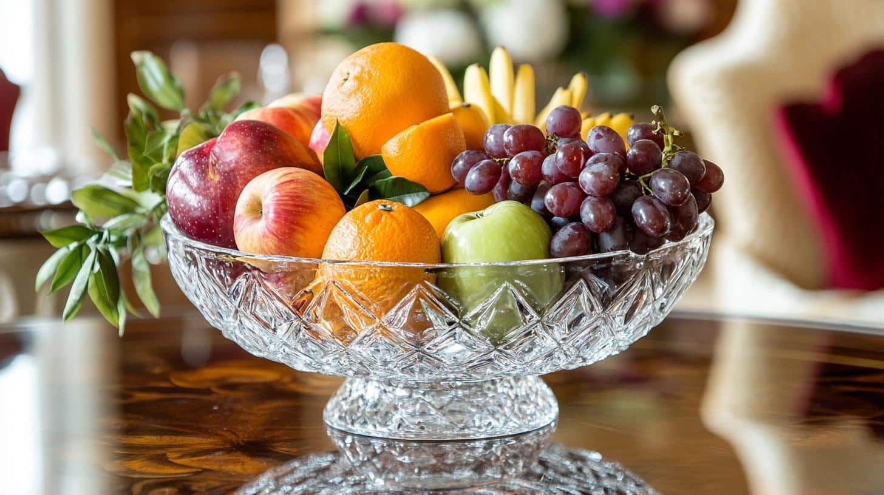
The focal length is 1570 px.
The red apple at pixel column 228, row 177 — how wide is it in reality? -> The physical width of the red apple at pixel column 228, row 177 comes out to 8.6 centimeters.
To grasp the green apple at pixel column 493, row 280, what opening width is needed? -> For the green apple at pixel column 493, row 280, the width is 7.8 centimeters.
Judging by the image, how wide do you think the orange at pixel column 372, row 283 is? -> The orange at pixel column 372, row 283 is roughly 7.2 centimeters across.
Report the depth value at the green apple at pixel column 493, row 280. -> Seen from the camera, the green apple at pixel column 493, row 280 lies at a depth of 85.0 centimeters.
